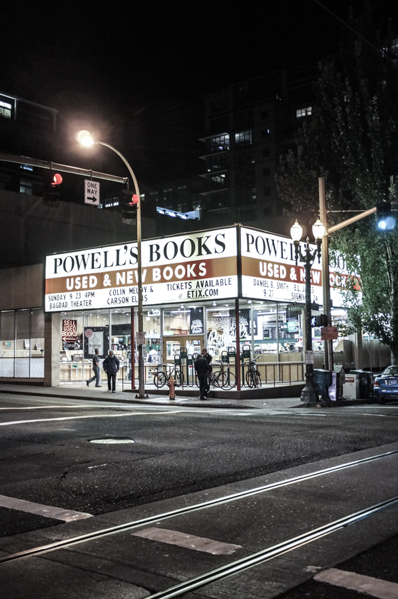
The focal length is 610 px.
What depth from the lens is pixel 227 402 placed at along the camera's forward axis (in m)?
23.4

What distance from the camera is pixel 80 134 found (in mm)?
19188

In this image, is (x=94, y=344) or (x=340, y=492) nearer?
(x=340, y=492)

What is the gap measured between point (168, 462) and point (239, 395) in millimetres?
15494

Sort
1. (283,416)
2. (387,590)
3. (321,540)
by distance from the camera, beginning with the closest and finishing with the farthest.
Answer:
(387,590) < (321,540) < (283,416)

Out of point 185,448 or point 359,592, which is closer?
point 359,592

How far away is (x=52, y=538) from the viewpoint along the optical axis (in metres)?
5.87

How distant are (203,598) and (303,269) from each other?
83.8 ft

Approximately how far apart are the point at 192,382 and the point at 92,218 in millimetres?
18238

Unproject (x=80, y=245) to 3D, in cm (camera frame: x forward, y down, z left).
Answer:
(4147, -362, 802)

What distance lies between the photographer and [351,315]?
3019cm

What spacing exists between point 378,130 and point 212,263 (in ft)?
37.0

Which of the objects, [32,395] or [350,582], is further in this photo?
[32,395]

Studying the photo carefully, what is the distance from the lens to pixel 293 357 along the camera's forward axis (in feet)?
96.6

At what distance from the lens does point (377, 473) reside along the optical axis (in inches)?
347

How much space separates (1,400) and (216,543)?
19013 millimetres

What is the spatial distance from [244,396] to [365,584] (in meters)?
20.8

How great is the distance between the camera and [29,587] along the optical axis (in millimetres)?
4590

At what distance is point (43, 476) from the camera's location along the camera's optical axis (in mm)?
8719

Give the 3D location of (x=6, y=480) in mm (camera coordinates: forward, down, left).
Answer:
(8430, 2490, 2636)

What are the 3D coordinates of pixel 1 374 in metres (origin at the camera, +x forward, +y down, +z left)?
(33.97, 4.14, 10.92)

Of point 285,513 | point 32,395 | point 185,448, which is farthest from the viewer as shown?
point 32,395

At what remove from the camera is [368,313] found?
2953cm
